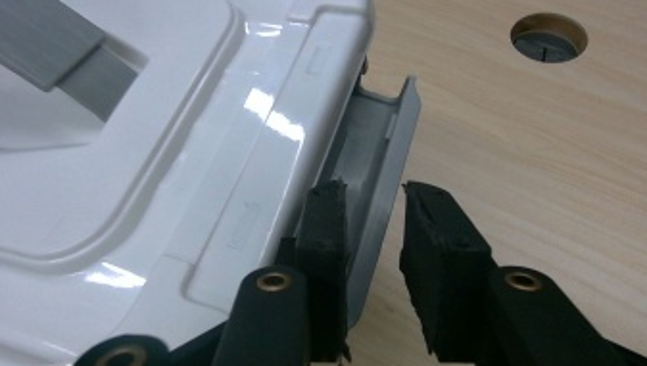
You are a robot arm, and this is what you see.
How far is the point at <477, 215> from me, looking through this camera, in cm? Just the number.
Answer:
22.6
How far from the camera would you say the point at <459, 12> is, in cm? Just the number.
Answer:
30.7
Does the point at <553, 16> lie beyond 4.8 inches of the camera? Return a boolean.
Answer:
True
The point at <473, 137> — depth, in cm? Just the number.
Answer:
25.1
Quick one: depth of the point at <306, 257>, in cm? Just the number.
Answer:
7.4
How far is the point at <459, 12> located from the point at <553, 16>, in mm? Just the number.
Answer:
66
